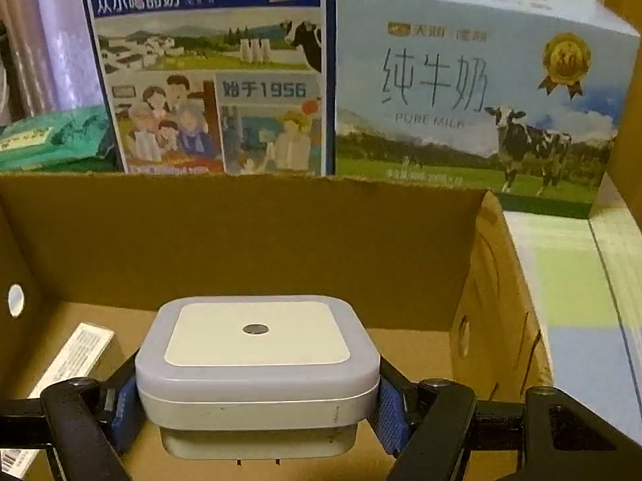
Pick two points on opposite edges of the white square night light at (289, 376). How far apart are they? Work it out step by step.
Actual size ≈ 5.3 cm
Edge pixels: (137, 378), (378, 376)
Size in the image = sqrt((378 - 137)^2 + (378 - 376)^2) = 241 px
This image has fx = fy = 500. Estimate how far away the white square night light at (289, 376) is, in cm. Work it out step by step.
Distance from the camera = focal length * actual size / size in the image = 500 * 5.3 / 241 = 11.0 cm
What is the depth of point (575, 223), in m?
0.42
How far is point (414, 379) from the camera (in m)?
0.31
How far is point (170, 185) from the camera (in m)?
0.29
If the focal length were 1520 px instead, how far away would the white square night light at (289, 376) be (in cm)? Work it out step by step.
Distance from the camera = focal length * actual size / size in the image = 1520 * 5.3 / 241 = 33.4 cm
